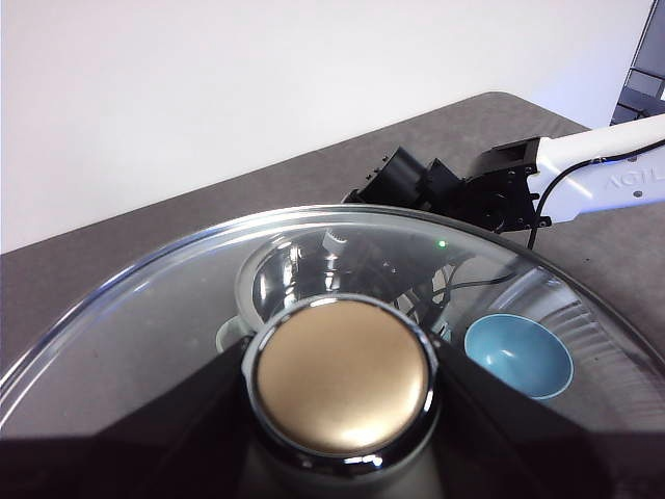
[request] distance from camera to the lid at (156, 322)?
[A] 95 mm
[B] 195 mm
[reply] B
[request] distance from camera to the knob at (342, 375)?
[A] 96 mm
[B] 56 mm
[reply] A
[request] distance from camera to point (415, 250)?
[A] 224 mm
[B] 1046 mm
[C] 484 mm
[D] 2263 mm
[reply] A
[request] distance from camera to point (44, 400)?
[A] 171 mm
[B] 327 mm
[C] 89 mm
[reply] A
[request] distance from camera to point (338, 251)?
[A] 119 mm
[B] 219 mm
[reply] B
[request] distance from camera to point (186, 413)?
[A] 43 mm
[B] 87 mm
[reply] B
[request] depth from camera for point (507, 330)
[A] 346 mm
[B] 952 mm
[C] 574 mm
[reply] C
